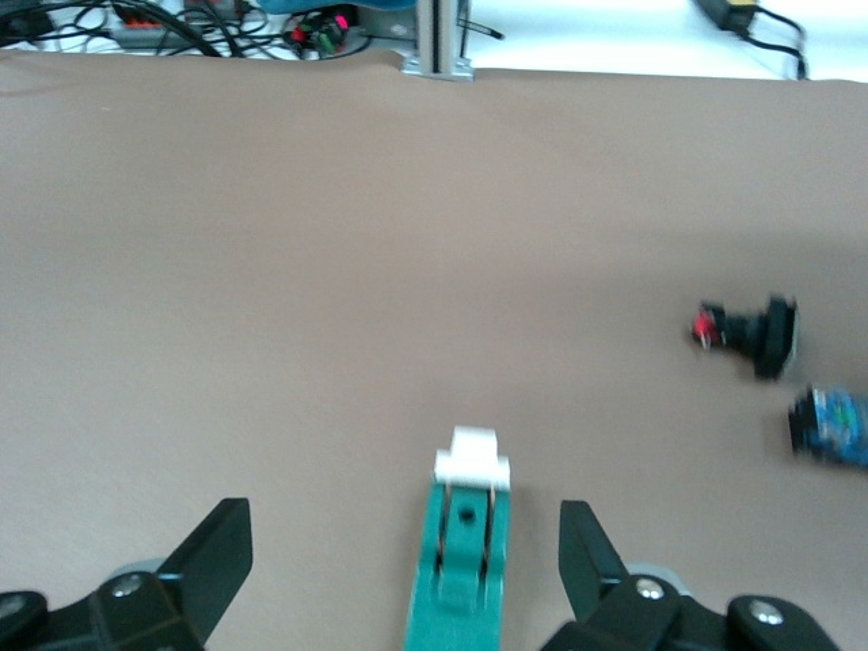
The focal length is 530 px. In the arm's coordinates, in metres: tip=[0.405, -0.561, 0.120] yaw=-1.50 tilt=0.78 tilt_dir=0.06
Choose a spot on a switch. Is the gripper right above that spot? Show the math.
Switch: pixel (461, 571)
Going straight down, the gripper lands at: (415, 603)
Gap right in the picture ≈ 0.022 m
Gap up in the picture ≈ 0.012 m
Picture right, in the arm's axes = (cos(yaw), sin(yaw)) = (cos(-1.50), sin(-1.50)) = (0.071, -0.997)
Picture up, in the arm's axes = (-sin(yaw), cos(yaw)) = (0.997, 0.071)
Move = gap right × picture right + gap up × picture up = 0.022 × (0.071, -0.997) + 0.012 × (0.997, 0.071) = (0.014, -0.021) m
Target = tip + move = (0.405, -0.561) + (0.014, -0.021) = (0.419, -0.582) m
Distance to move = √(0.014² + (-0.021)²) = 0.025 m
Lined up (within 0.02 m)? 0.025 ≥ 0.02, so no
